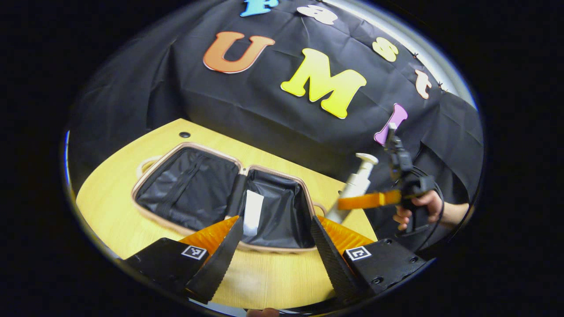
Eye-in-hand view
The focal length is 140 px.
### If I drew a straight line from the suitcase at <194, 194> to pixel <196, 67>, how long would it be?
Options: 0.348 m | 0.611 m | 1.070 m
0.611 m

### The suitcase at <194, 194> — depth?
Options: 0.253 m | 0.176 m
0.253 m

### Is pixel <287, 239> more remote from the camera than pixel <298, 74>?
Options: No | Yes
No

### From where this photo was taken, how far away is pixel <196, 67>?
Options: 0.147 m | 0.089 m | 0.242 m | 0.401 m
0.401 m

